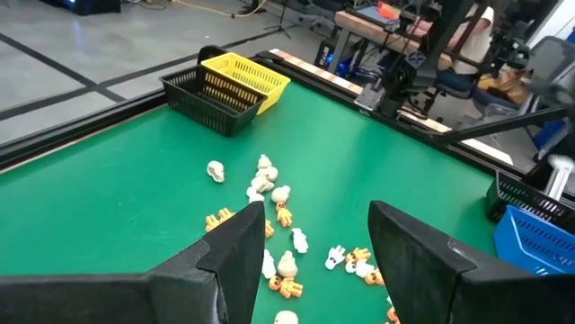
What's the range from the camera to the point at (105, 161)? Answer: 37.1 centimeters.
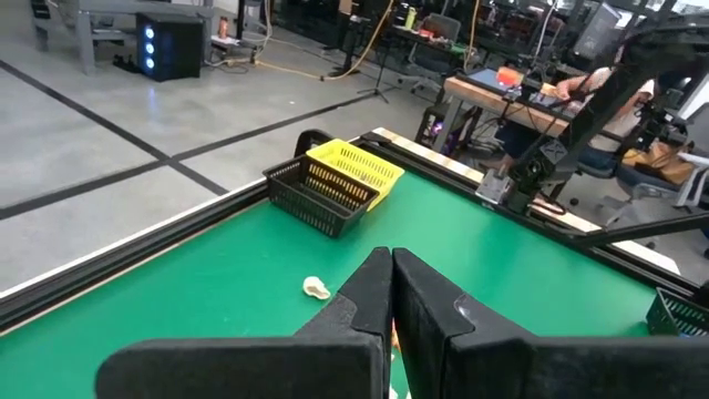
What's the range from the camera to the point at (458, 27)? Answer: 339.6 centimeters.
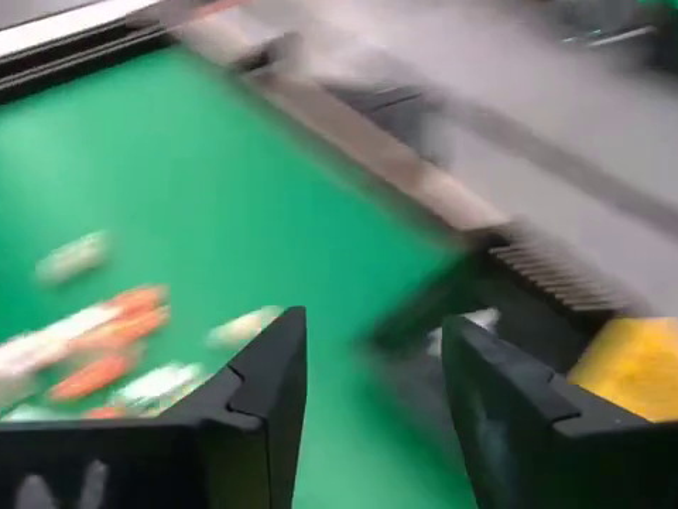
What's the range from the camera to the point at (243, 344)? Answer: 32.6 centimeters.
